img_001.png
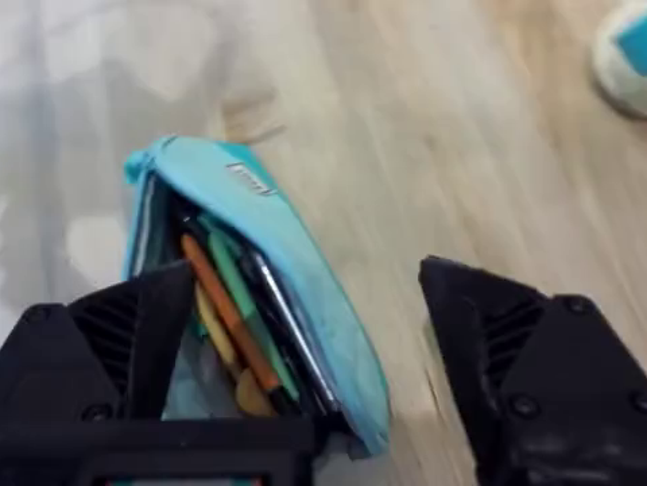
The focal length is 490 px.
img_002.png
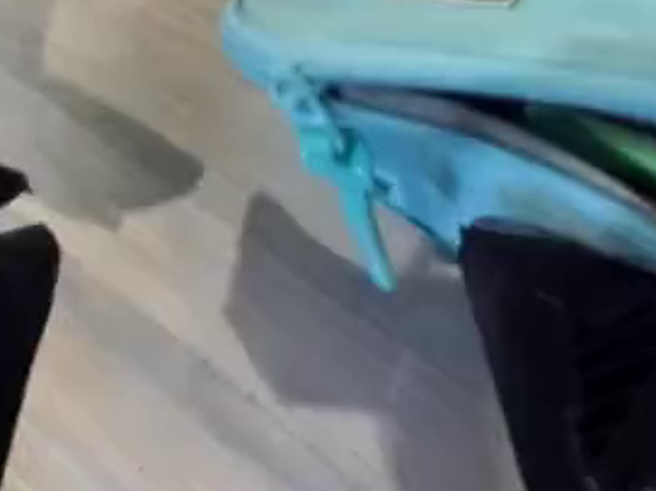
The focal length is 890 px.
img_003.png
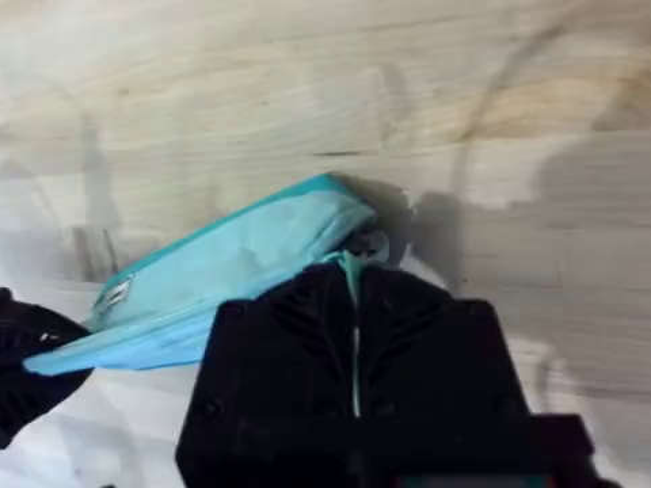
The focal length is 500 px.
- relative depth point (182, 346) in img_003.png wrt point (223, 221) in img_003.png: -2 inches
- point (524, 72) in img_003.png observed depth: 9 inches
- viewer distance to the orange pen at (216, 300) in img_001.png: 12 inches
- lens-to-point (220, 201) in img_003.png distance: 13 inches
